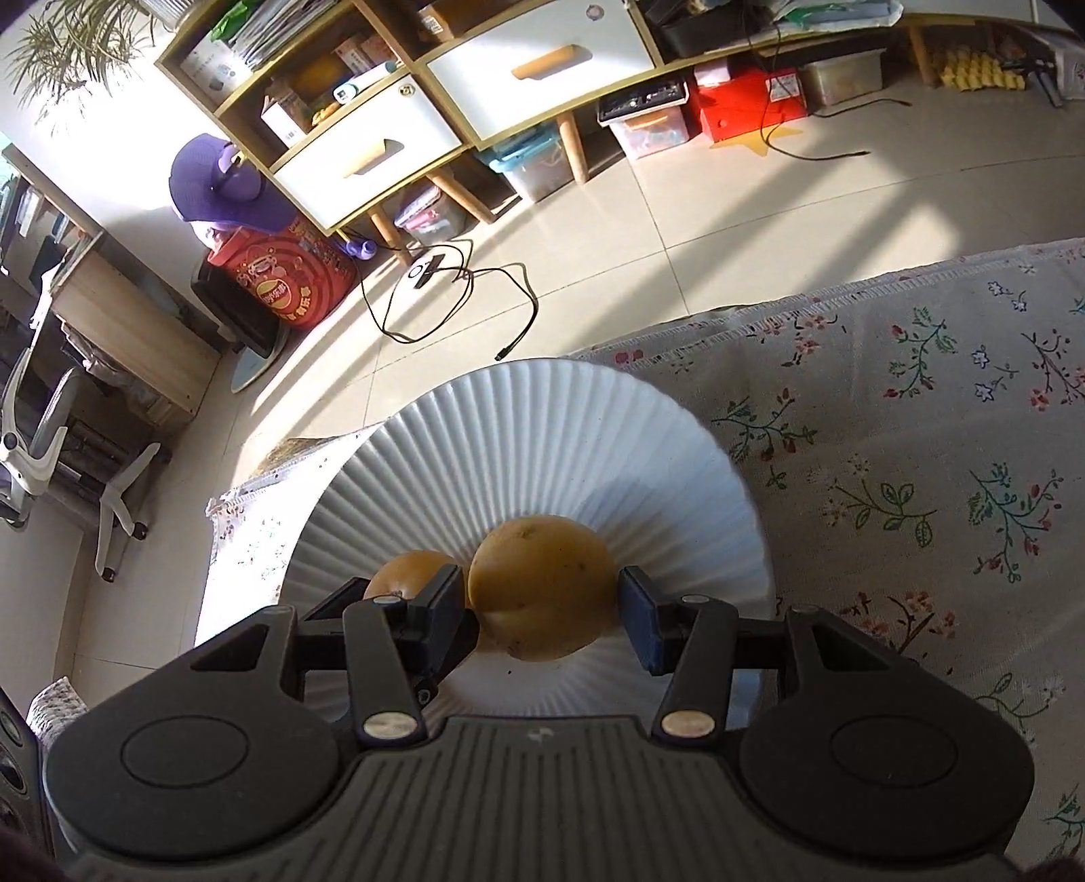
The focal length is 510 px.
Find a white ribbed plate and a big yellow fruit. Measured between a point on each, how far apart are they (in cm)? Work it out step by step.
White ribbed plate: at (582, 442), depth ~ 19.1 cm
Big yellow fruit: at (544, 577), depth ~ 13.5 cm
Gap in the image plane ~ 4.1 cm
Depth gap = 19.1 - 13.5 = 5.6 cm
Distance = sqrt(gap in the image plane**2 + depth gap**2) = sqrt(4.1**2 + 5.6**2) = 6.9 cm
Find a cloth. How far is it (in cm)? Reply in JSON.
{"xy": [898, 420], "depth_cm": 15.7}
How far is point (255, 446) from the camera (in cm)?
107.1
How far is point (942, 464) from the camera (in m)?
0.141
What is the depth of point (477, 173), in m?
0.966
